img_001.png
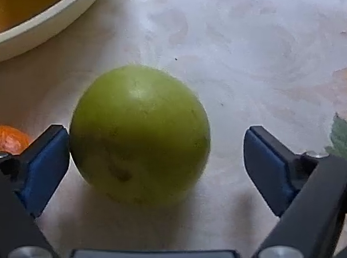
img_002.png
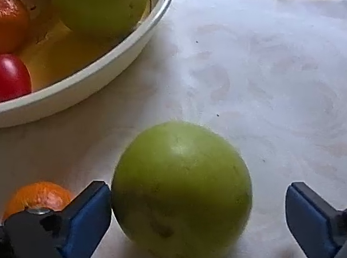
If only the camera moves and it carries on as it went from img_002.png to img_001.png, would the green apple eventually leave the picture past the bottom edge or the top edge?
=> The top edge.
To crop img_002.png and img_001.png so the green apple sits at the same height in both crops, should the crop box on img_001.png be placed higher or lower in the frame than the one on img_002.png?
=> Higher.
